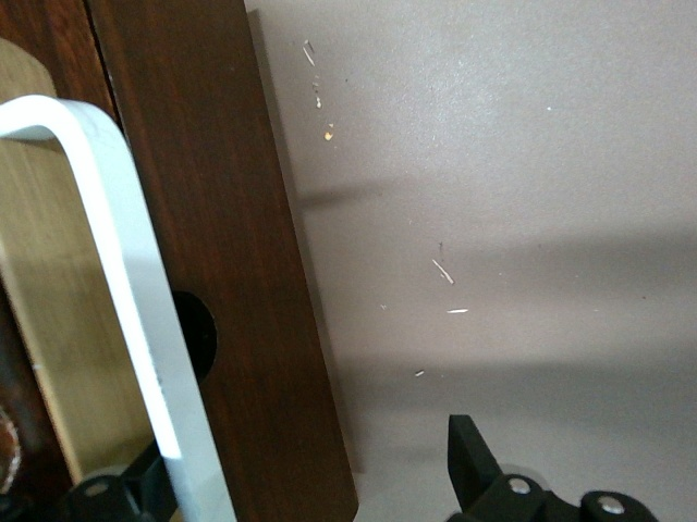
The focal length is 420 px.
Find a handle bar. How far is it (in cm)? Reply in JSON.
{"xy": [120, 295], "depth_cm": 10.9}
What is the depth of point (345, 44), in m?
0.225
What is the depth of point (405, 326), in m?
0.251
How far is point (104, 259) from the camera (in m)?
0.108
